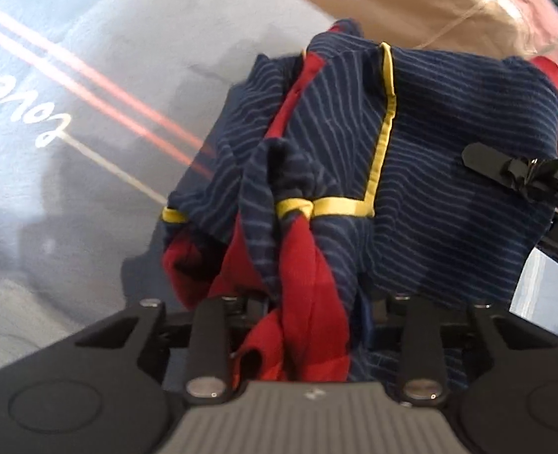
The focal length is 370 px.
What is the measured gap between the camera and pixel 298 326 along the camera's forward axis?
110mm

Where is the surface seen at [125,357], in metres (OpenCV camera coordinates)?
(-0.033, 0.028, 0.071)

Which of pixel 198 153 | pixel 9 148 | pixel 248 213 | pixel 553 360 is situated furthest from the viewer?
pixel 198 153

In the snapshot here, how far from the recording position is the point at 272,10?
0.321 m

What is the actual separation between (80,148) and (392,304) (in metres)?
0.218

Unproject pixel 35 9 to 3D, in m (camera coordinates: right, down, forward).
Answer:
(-0.199, -0.163, 0.208)

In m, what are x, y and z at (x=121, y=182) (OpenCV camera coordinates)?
(-0.106, -0.028, 0.233)

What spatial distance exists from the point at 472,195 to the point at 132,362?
16.3 centimetres

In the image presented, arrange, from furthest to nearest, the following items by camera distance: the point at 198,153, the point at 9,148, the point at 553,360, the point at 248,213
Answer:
the point at 198,153, the point at 9,148, the point at 248,213, the point at 553,360

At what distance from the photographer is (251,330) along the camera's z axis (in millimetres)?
107

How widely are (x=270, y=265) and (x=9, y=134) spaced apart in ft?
0.686

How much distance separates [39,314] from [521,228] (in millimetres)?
275

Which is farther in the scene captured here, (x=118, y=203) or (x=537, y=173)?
(x=118, y=203)

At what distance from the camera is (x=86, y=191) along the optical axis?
22.1 cm

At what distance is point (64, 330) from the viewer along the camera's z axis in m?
0.197

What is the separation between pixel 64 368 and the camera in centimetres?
6.3

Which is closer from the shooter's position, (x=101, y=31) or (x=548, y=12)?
(x=101, y=31)

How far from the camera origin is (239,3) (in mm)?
305

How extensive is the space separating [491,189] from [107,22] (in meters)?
0.293

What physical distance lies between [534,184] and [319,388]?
14.0 cm

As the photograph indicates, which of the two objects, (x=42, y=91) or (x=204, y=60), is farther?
(x=204, y=60)

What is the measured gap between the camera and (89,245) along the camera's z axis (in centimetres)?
21.6

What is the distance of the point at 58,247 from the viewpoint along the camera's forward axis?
0.206 meters
